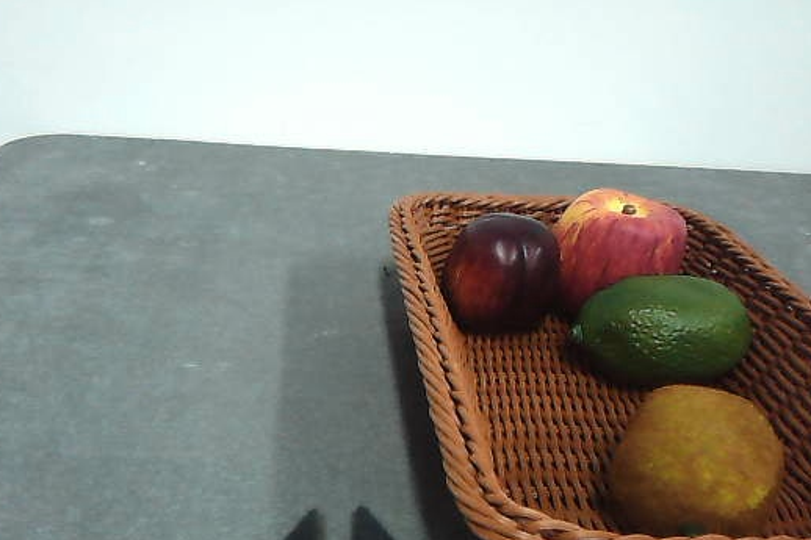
In reality, the dark purple round fruit at pixel <503, 265> is 60 millimetres wide.
Along the camera's viewing axis, the green avocado-like fruit at pixel <656, 331> is 333 millimetres out.
Relative to the camera, the dark purple round fruit at pixel <503, 265> sits at a depth of 366 millimetres.
The distance from the camera to the brown wicker basket at pixel <531, 424> is 328 millimetres.
